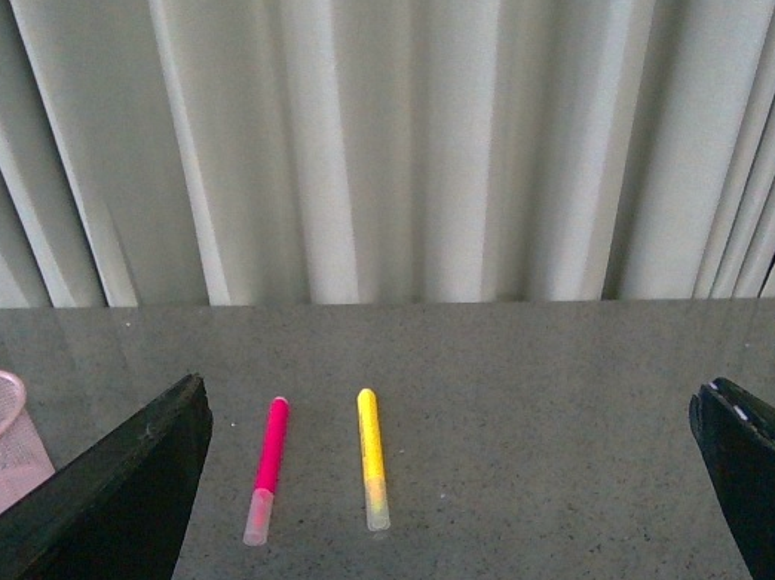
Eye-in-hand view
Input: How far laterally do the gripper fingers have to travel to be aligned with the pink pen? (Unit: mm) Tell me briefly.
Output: Roughly 103mm to the left.
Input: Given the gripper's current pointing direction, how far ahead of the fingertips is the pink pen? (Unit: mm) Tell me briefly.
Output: About 217mm.
